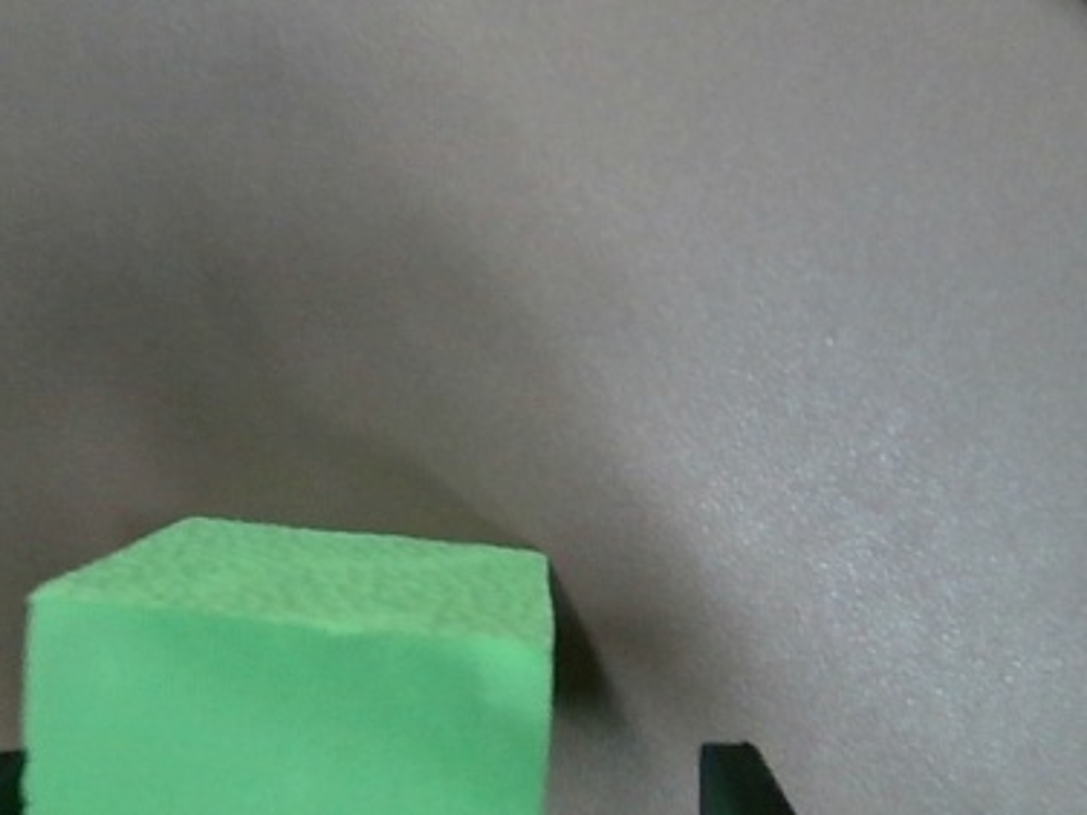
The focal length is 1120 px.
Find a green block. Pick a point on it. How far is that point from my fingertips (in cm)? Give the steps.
Where the fingertips would meet: at (372, 761), depth ≈ 16.4 cm
Green block: at (287, 723), depth ≈ 12.4 cm
Ahead = object depth - fingertip depth = 12.4 - 16.4 = -4.0 cm
Right of the fingertips ≈ -0.7 cm
Down from the fingertips ≈ -1.9 cm
Total distance = √(ahead² + right² + down²) = √((-4.0)² + (-0.7)² + (-1.9)²) = 4.5 cm
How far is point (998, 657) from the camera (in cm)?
17.5
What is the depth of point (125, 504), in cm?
18.5
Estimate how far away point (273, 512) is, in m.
0.183
